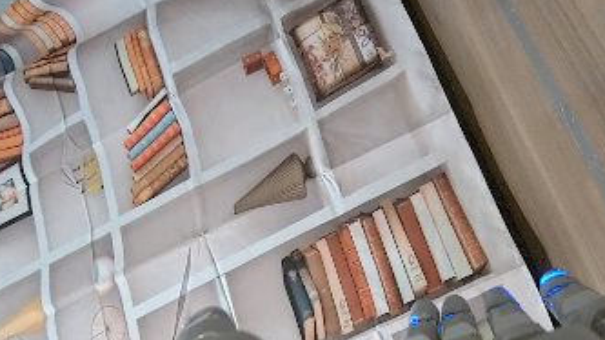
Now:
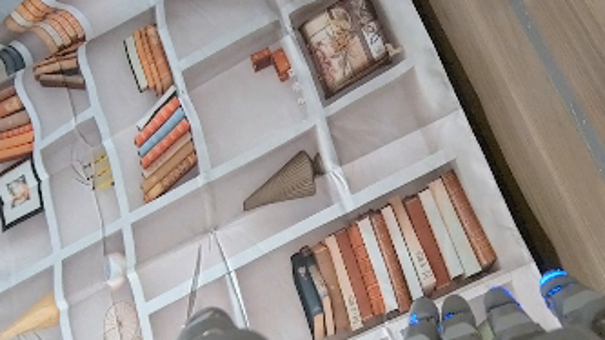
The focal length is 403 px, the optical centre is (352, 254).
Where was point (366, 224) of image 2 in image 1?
[356, 227]
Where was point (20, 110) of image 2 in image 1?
[9, 113]
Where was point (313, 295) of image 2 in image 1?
[304, 299]
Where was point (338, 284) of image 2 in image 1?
[329, 288]
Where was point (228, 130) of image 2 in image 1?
[218, 133]
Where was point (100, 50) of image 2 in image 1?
[91, 52]
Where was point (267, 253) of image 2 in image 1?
[258, 257]
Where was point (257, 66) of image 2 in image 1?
[247, 69]
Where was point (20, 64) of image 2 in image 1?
[10, 67]
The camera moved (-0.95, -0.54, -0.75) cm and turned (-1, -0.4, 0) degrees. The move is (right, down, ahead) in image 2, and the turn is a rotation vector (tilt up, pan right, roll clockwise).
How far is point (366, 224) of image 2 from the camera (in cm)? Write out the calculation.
Match in image 1: (356, 227)
Lens distortion: small
Corrected for the turn = (356, 227) rotated by (1, 0.4, 0) degrees = (359, 220)
Parallax in x = 359 − 366 = -7 px, too small to triangulate
Estimated depth ≈ 55.8 cm
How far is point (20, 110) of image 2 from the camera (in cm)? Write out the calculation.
Match in image 1: (9, 113)
Lens distortion: small, but non-square pixels can throw off triangulation
Estimated depth ≈ 75.3 cm
